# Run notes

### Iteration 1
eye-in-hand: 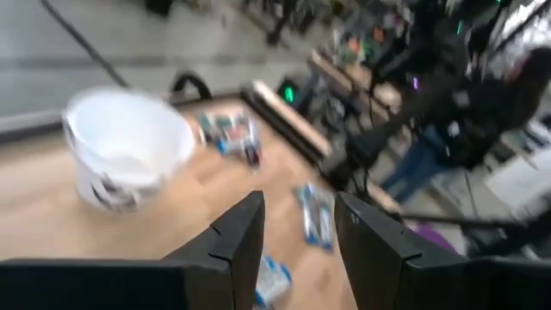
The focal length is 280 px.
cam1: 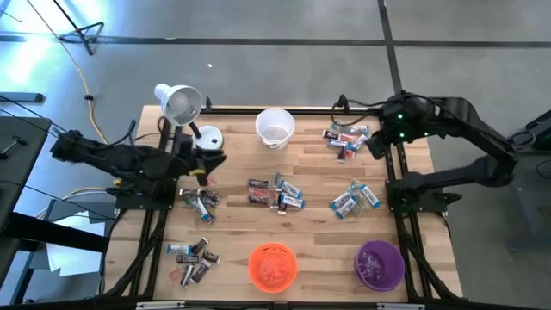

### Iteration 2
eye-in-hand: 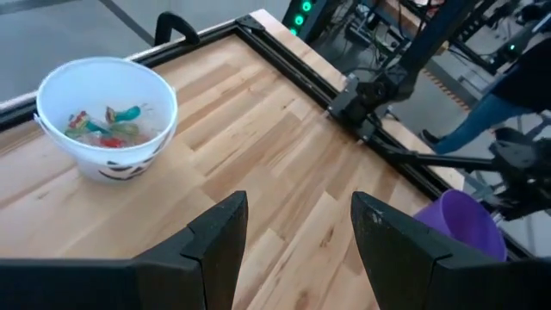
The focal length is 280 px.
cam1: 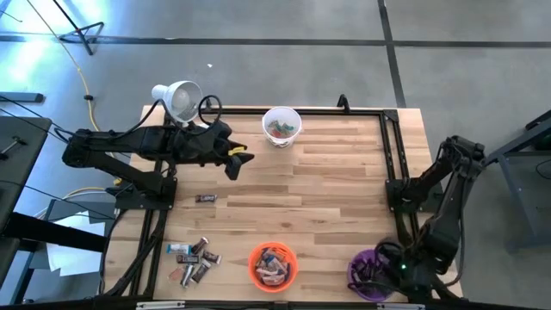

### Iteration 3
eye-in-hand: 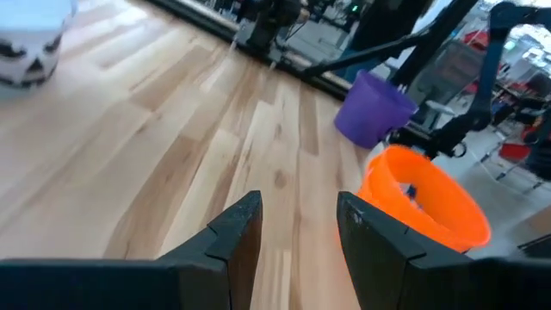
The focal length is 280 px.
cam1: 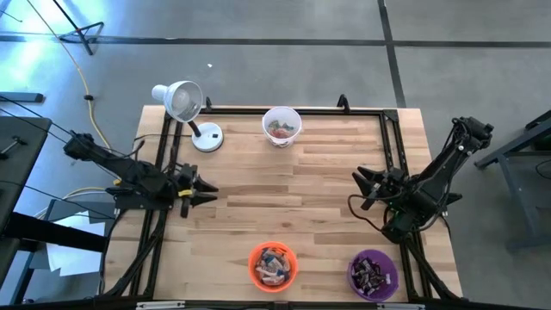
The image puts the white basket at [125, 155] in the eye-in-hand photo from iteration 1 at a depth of 0.45 metres.
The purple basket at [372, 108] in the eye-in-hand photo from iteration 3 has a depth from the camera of 0.54 metres.
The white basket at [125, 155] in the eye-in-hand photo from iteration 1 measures 0.15 metres across.
